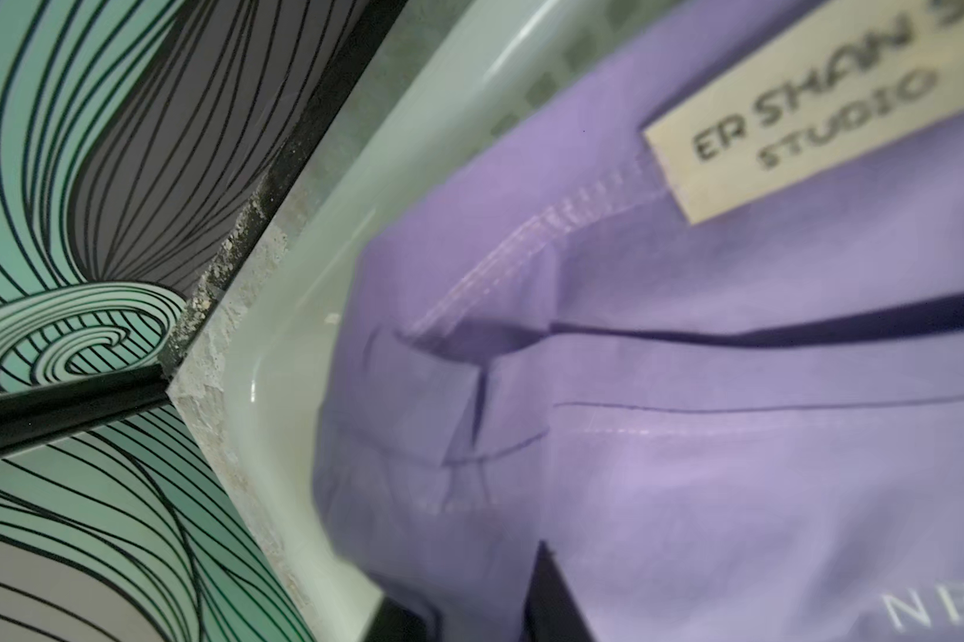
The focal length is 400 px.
The gripper-frame move from the fingertips to the lavender t-shirt near (743, 404) is 63 millimetres right, 31 millimetres up and 14 millimetres forward.
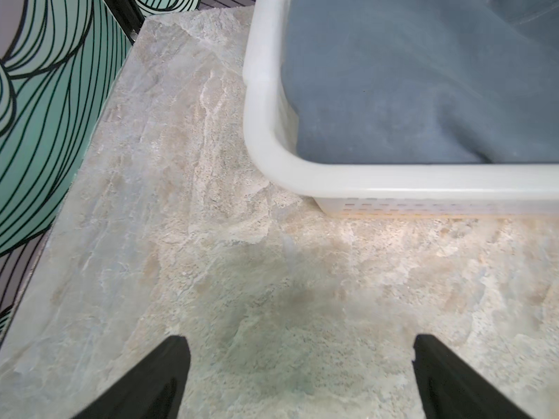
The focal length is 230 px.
The gripper-frame move from the fingertips to the white basket near (389, 191) is 32 millimetres right, 56 millimetres up and 16 millimetres forward.
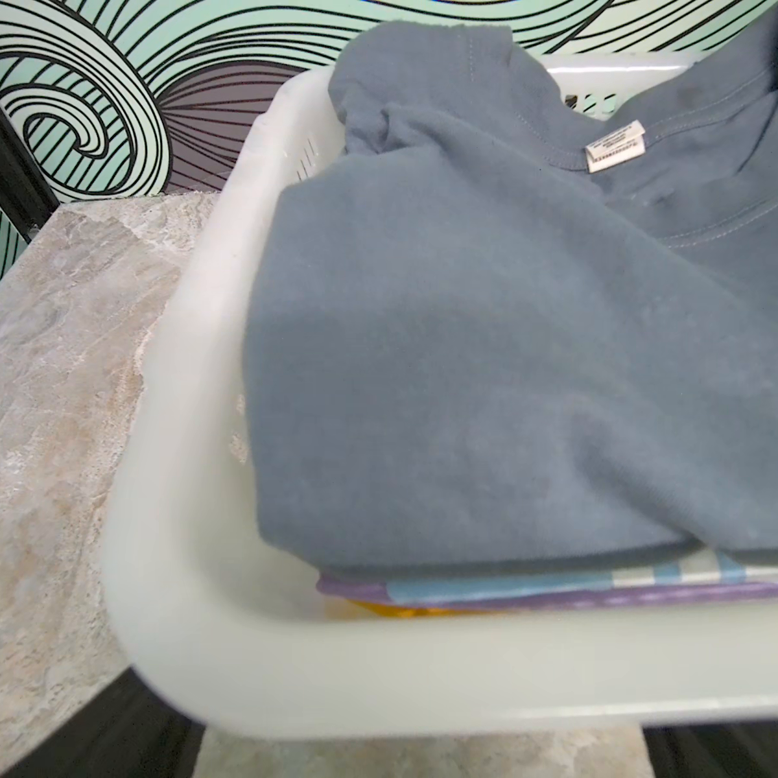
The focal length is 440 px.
The gripper-frame move from the fingertips to the grey t-shirt near (724, 344) is 73 millimetres right, 50 millimetres up and 37 millimetres forward.
